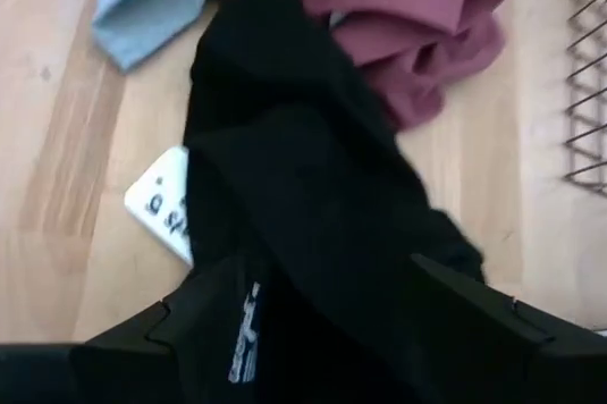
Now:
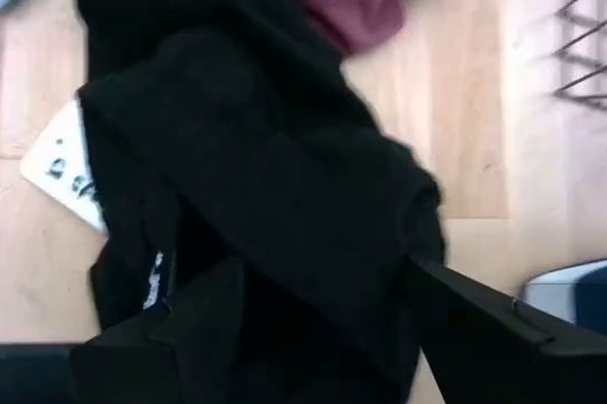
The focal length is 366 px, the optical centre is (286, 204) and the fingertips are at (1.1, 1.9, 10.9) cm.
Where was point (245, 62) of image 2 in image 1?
[325, 131]
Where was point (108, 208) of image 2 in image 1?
[198, 241]
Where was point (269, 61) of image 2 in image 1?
[343, 131]
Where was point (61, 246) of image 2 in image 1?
[150, 272]
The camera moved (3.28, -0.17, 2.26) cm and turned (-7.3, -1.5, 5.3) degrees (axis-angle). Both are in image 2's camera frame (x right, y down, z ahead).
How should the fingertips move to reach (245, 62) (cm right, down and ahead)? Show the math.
In image 1: (325, 131)
Lens distortion: small
Corrected for the turn = (325, 131) rotated by (7.3, 1.5, -5.3) degrees = (327, 77)
Parallax in x = 327 - 245 = 82 px
Pixels from centre = 327 - 286 = 41 px
Depth = (focal length · move right - pixels from centre · move ahead) / parallax = (366 · 3.28 - 41 · 2.26) / 82 = (1200.48 - 92.66) / 82 = 1107.82 / 82 = 13.5 cm
Right of the camera = (x - centre x) · depth / focal length = (245 - 286) · 13.5 / 366 = -1.5 cm
Down from the camera = (y - centre y) · depth / focal length = (62 - 204) · 13.5 / 366 = -5.2 cm
From the fingertips = (right, down, depth) - fingertips = (-1.5, -5.2, 13.5) - (1.1, 1.9, 10.9) = (-2.6, -7.1, 2.6) cm
Between the fingers? no
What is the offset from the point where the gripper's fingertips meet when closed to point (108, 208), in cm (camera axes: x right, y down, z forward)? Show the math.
In image 1: (198, 241)
Lens distortion: small
Corrected for the turn = (198, 241) rotated by (7.3, 1.5, -5.3) degrees = (210, 202)
Parallax in x = 210 - 108 = 102 px
Pixels from centre = 210 - 286 = -76 px
Depth = (focal length · move right - pixels from centre · move ahead) / parallax = (366 · 3.28 - (-76) · 2.26) / 102 = (1200.48 - (-171.76)) / 102 = 1372.24 / 102 = 13.5 cm
Right of the camera = (x - centre x) · depth / focal length = (108 - 286) · 13.5 / 366 = -6.6 cm
Down from the camera = (y - centre y) · depth / focal length = (208 - 204) · 13.5 / 366 = 0.1 cm
From the fingertips = (right, down, depth) - fingertips = (-6.6, 0.1, 13.5) - (1.1, 1.9, 10.9) = (-7.7, -1.8, 2.6) cm
Between the fingers? no
